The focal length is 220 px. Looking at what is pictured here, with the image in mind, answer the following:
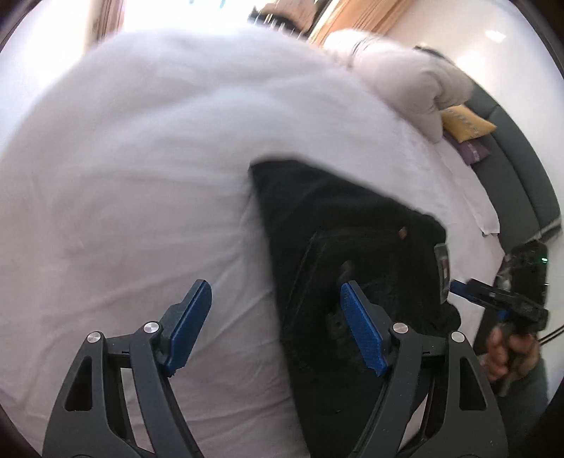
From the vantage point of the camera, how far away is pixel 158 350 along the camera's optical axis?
63mm

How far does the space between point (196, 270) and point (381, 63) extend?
43.82 inches

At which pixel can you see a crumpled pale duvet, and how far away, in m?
(405, 70), 0.628 m

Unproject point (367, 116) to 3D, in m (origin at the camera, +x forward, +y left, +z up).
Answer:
(0.470, -0.225, 0.285)

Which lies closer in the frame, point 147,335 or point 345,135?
point 147,335

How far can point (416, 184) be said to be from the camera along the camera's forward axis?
1.283 ft

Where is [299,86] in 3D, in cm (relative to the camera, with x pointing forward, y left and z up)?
(36.9, -4.2, 28.2)

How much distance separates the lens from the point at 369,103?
57.0 cm

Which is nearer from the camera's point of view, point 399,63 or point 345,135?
point 345,135

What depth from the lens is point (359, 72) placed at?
2.875ft

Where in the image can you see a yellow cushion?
[465, 122]

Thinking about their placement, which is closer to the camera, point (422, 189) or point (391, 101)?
point (422, 189)

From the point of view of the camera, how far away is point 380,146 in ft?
1.301

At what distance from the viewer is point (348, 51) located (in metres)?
0.881

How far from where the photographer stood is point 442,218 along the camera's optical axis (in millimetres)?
393

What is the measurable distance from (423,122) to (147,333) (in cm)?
111.8

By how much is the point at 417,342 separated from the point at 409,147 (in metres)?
0.635

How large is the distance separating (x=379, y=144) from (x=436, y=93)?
659 mm

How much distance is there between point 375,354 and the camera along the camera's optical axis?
6.8 cm

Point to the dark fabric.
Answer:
[353, 247]
